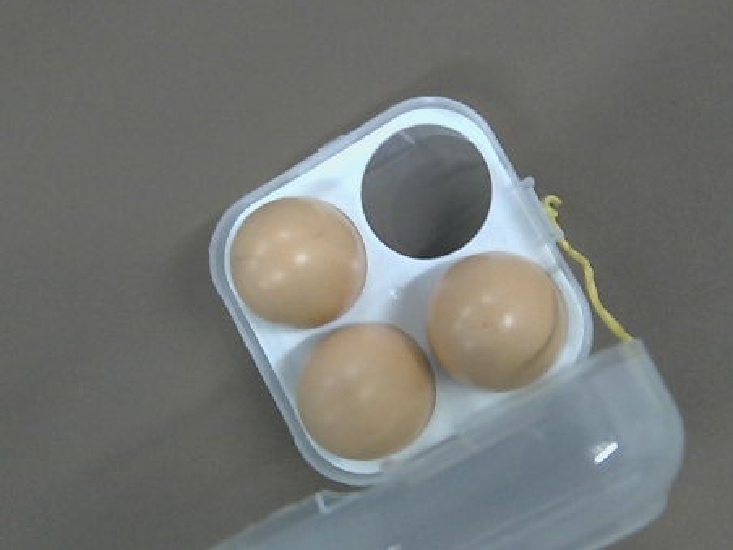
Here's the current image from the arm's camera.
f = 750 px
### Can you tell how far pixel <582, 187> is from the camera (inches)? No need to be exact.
10 inches

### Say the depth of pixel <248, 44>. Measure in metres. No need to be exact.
0.28 metres

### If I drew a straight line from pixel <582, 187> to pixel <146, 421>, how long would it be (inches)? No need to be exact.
7 inches

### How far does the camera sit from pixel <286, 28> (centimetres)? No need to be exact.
28 centimetres

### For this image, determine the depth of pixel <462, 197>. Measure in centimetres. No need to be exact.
26 centimetres

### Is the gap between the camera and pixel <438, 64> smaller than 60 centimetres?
yes

